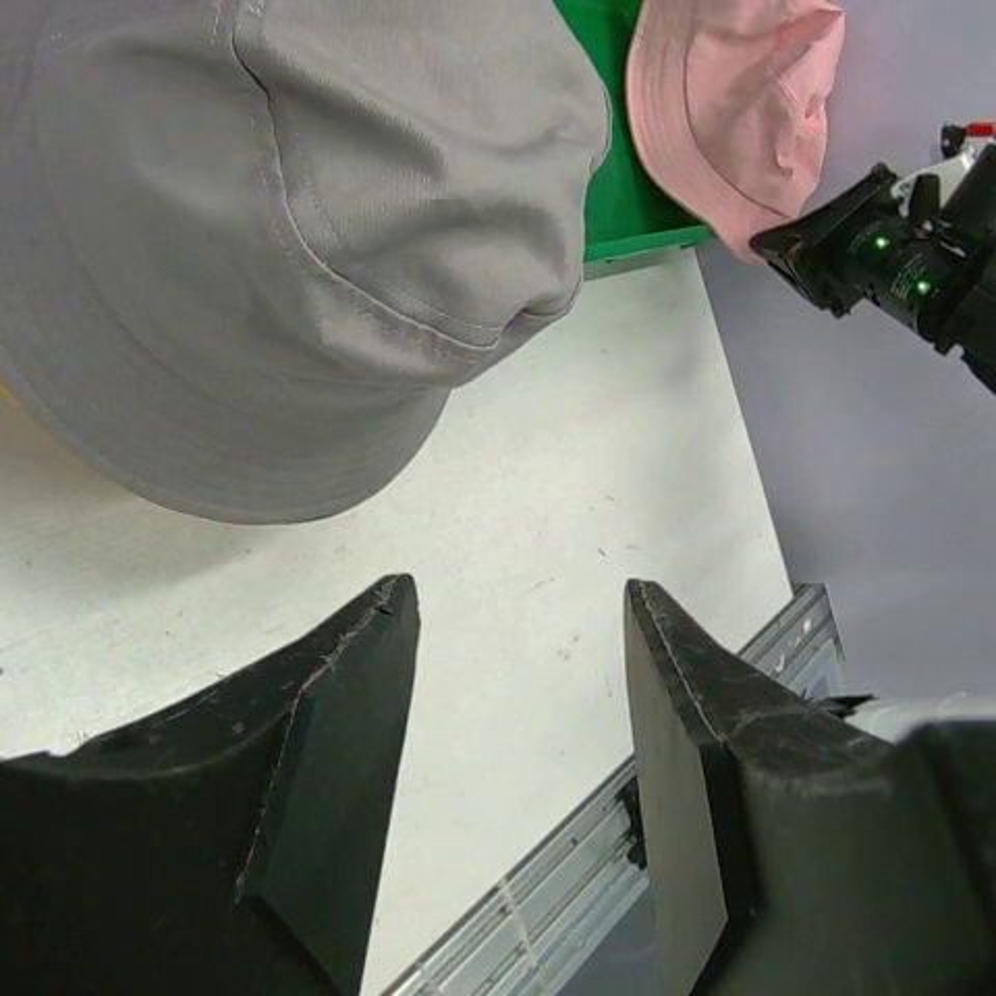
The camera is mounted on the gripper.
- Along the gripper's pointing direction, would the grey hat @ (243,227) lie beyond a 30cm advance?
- No.
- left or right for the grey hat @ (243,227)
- Relative to my fingers, the grey hat @ (243,227) is on my left.
